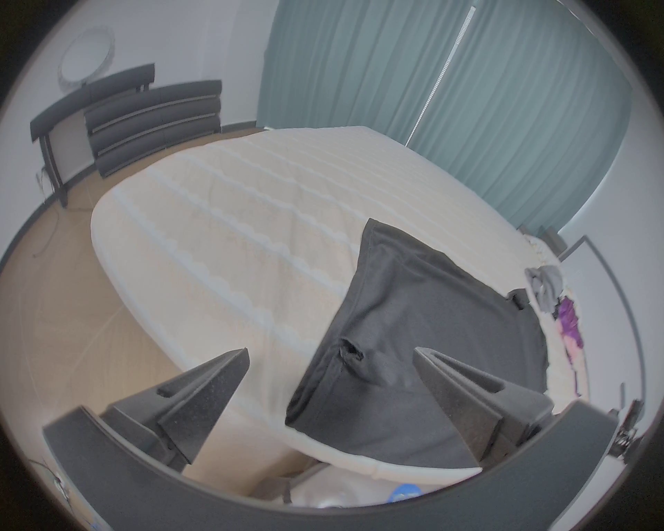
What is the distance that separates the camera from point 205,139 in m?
1.278

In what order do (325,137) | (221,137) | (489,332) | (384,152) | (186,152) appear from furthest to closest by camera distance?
(221,137) > (384,152) > (325,137) > (186,152) > (489,332)

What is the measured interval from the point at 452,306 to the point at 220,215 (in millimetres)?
361

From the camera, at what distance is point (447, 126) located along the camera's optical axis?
100.6 cm

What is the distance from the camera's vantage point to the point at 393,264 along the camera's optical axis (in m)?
0.247

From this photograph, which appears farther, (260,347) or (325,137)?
(325,137)

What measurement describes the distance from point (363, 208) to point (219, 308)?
28.5 cm

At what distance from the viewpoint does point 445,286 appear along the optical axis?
259mm

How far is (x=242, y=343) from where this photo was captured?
5.63 inches

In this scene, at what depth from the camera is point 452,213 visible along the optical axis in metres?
0.499

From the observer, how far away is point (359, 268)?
0.233 metres

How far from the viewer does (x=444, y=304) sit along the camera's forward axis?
0.236 m

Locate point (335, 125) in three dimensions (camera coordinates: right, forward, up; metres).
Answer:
(0.043, 1.415, 1.306)

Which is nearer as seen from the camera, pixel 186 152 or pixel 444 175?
pixel 186 152

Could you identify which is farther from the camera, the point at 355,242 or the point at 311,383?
the point at 355,242

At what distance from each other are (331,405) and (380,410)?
0.158 ft

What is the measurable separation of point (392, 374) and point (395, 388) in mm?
15

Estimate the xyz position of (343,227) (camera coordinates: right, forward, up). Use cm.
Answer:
(1.8, 27.3, 5.8)

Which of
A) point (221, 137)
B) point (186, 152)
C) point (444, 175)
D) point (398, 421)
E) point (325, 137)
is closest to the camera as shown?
point (398, 421)

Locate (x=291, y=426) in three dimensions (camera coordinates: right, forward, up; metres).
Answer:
(-0.033, 0.114, -0.131)

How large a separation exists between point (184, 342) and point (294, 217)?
204 millimetres

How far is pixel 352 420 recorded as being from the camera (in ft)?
0.407

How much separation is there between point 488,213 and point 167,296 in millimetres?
1273
